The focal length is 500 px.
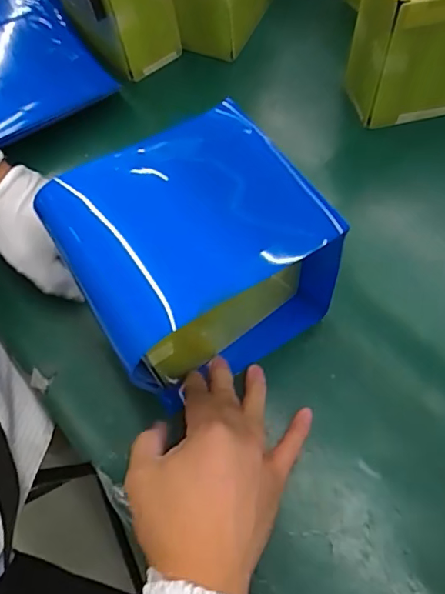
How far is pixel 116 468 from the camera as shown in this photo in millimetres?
387

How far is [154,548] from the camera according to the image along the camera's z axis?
0.950 feet

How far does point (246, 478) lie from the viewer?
1.009ft

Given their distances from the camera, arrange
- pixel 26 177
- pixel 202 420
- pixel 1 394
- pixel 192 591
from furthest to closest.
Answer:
pixel 1 394 > pixel 26 177 > pixel 202 420 > pixel 192 591

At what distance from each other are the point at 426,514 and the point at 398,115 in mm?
362

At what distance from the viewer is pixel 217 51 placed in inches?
21.60

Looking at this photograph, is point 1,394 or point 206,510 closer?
point 206,510

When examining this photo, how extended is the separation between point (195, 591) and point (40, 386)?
211 millimetres

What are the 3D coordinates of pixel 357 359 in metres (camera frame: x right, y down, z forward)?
(0.111, 0.050, 0.415)

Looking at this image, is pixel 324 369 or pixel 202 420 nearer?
pixel 202 420

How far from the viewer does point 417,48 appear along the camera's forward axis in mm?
417

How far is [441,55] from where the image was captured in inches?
16.92

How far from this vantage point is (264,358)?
411mm

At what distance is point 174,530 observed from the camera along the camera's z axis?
0.290m

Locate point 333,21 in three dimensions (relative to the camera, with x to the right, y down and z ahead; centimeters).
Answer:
(13.2, -32.7, 56.7)

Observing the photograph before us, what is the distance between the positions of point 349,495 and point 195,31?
0.471 m

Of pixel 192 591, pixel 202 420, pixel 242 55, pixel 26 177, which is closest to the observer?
pixel 192 591

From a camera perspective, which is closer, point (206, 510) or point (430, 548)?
point (206, 510)

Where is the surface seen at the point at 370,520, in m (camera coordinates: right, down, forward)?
(0.106, 0.158, 0.370)

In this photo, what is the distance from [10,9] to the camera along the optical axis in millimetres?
564

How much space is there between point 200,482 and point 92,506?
28.30 inches

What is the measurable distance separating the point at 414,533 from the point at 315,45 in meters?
0.505
